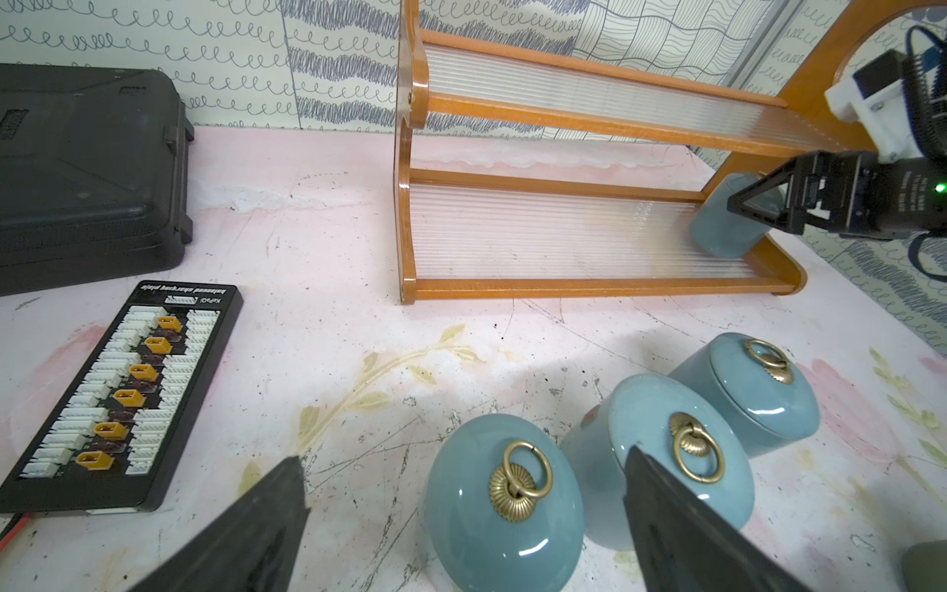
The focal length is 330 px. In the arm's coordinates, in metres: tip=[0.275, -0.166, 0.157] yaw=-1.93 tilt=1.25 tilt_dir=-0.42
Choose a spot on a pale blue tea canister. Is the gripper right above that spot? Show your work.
Pale blue tea canister: at (501, 506)
Where the gripper would land: (438, 529)
Gap right in the picture ≈ 0.025 m
Gap up in the picture ≈ 0.006 m
Picture right, in the arm's axes = (cos(yaw), sin(yaw)) = (cos(-1.93), sin(-1.93)) = (-0.352, -0.936)
Picture up, in the arm's axes = (-sin(yaw), cos(yaw)) = (0.936, -0.352)
Move = gap right * picture right + gap up * picture up = 0.025 * (-0.352, -0.936) + 0.006 * (0.936, -0.352) = (-0.003, -0.026) m
Target = tip + move = (0.275, -0.166) + (-0.003, -0.026) = (0.272, -0.192) m
Distance to move = sqrt((-0.003)^2 + (-0.026)^2) = 0.026 m
Lined up (within 0.02 m)? 0.026 >= 0.02, so no
